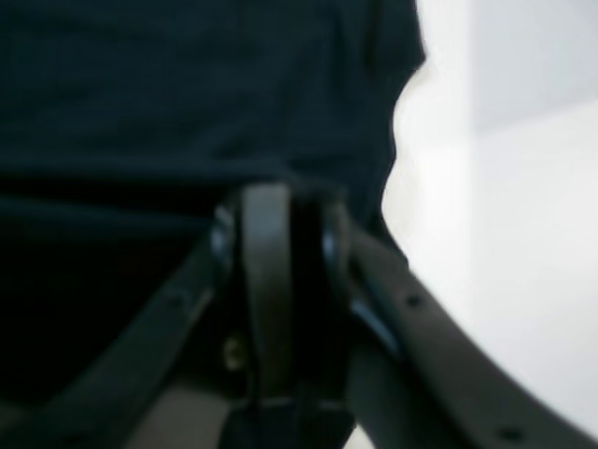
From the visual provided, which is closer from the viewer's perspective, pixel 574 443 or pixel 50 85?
pixel 574 443

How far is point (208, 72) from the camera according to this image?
25.2cm

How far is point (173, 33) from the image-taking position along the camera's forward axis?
25.6cm

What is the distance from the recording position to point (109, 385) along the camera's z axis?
65mm

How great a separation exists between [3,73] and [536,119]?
28.2cm

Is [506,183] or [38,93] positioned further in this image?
[506,183]

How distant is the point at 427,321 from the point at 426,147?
8.73 inches

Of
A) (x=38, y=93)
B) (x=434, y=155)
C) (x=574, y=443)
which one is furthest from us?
(x=434, y=155)

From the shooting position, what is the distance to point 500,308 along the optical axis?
10.32 inches

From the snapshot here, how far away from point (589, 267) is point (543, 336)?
0.051 meters

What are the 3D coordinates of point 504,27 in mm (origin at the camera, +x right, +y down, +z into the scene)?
(126, -120, 322)

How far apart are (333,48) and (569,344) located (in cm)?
19.7

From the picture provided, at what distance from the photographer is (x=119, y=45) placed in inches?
9.78

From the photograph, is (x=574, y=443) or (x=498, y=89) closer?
(x=574, y=443)

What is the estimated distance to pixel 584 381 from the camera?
258mm

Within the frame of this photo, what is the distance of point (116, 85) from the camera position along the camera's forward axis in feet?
0.790

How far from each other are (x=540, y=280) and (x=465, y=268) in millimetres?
44

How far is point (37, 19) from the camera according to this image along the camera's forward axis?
0.245m

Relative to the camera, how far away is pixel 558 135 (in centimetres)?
30.5

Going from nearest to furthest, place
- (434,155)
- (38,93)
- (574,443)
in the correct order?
(574,443)
(38,93)
(434,155)

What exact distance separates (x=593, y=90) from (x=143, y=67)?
0.876 ft

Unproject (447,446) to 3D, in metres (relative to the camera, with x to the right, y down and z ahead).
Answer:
(0.018, 0.026, 0.059)

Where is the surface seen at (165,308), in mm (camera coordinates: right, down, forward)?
(-21, 14, 82)
